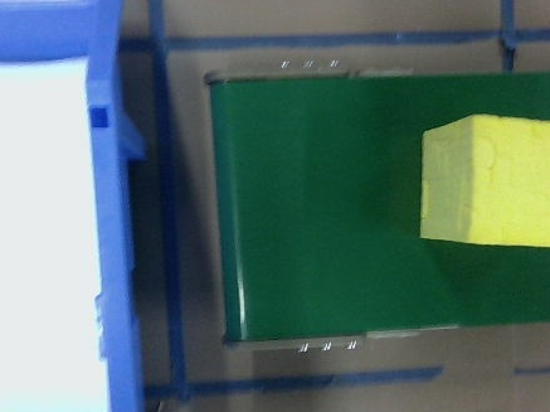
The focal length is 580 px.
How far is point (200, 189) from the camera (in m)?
0.393
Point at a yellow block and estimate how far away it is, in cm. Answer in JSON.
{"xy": [501, 178], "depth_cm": 28.5}
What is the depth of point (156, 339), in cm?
39.5
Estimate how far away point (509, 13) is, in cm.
40.4
